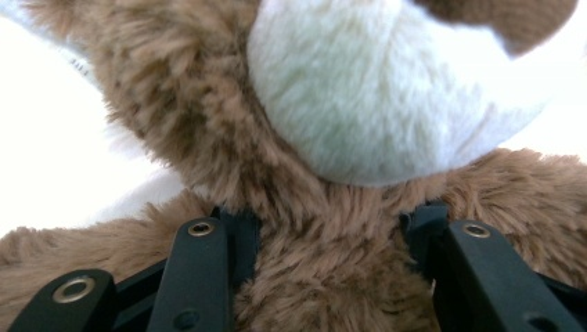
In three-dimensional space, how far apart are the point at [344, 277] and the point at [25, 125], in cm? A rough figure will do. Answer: 20 cm.
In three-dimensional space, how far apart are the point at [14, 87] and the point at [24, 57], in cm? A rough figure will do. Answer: 2 cm.
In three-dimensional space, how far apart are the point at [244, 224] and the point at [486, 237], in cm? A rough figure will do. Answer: 6 cm.
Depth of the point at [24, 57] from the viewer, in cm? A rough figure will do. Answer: 19 cm.
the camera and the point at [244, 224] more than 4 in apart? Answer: Nope.
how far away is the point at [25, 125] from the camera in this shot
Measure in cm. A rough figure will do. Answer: 18 cm.
